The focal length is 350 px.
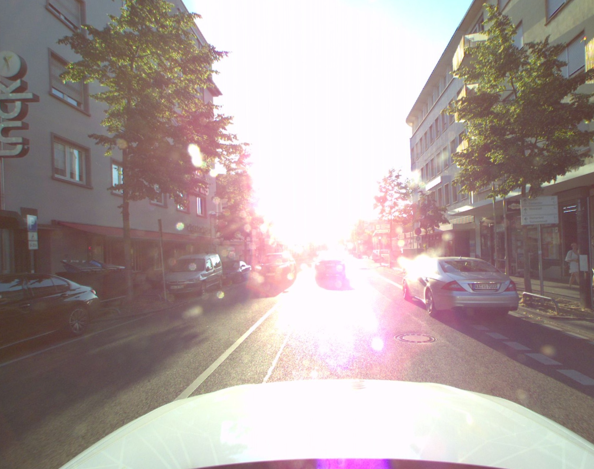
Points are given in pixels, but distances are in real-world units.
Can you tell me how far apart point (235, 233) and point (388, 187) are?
1407cm

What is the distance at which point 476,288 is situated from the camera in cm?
699

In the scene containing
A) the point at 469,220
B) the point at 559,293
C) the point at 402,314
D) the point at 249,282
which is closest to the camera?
the point at 402,314

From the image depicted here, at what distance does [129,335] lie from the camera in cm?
734

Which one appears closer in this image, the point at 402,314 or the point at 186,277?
the point at 402,314

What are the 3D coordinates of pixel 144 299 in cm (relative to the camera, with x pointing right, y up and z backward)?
(-590, -258, -1427)

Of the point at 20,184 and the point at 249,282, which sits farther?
the point at 249,282

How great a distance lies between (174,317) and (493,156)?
9.29 m

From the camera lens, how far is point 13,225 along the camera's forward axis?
1062 centimetres

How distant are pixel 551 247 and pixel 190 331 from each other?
15356 millimetres

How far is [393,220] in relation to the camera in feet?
99.2

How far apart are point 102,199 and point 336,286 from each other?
36.3ft

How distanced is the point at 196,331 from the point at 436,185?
2810 cm

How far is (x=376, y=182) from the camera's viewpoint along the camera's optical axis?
31594mm

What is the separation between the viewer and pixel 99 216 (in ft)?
53.0

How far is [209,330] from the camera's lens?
286 inches

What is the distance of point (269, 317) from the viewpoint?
8.23m

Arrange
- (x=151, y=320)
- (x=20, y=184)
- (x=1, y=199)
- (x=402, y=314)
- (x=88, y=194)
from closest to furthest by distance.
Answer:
(x=402, y=314)
(x=151, y=320)
(x=1, y=199)
(x=20, y=184)
(x=88, y=194)

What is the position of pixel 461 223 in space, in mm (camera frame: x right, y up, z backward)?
(12318, 845, -24828)

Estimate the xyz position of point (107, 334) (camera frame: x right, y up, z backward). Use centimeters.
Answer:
(-399, -213, -779)

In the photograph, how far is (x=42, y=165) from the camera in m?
13.3

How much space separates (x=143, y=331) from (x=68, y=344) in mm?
1277

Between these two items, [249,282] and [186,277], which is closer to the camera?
[186,277]
